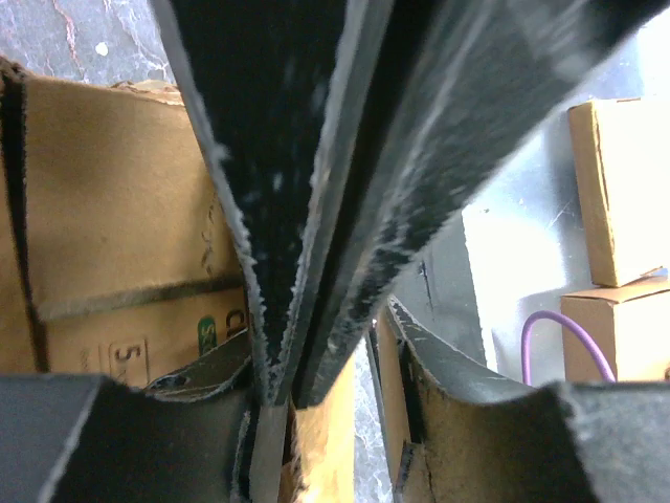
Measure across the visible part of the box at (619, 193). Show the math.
Real size ≈ 20.5 cm
Edges: (619, 100), (619, 285)
Apparent size = 285 - 100 = 185 px
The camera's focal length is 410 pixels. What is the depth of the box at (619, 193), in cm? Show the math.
Distance from the camera = focal length · real size / apparent size = 410 · 20.5 / 185 = 45.4 cm
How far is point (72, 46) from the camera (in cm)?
25.4
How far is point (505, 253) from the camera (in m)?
0.414
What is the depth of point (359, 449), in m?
0.340
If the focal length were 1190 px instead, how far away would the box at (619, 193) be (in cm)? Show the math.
Distance from the camera = focal length · real size / apparent size = 1190 · 20.5 / 185 = 131.9 cm
